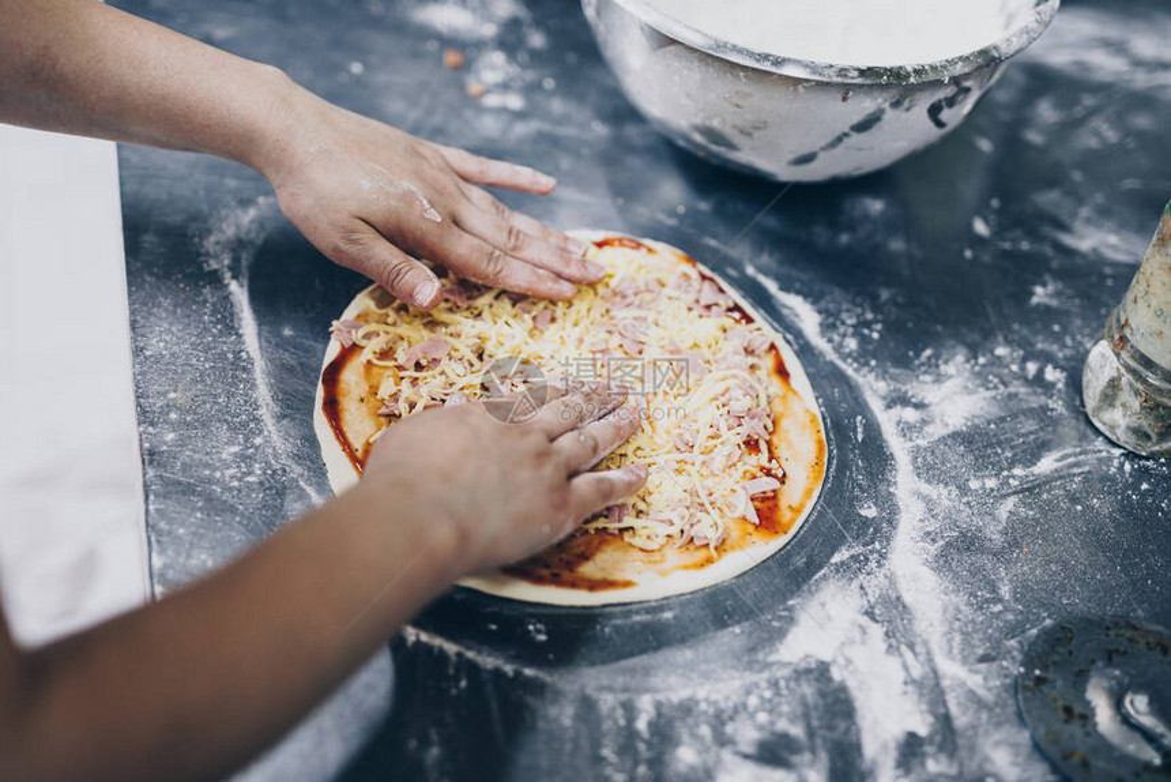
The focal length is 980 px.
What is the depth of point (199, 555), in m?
0.50
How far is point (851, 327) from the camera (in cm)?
63.9
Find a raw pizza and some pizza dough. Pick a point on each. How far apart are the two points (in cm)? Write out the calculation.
Raw pizza: at (642, 346), depth ≈ 57.6 cm
Pizza dough: at (607, 549), depth ≈ 50.9 cm
Offset across the image ≈ 11.0 cm
Depth offset = 57.6 − 50.9 = 6.7 cm
Distance = √(offset across the image² + depth offset²) = √(11.0² + 6.7²) = 12.9 cm
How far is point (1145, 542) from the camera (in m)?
0.56
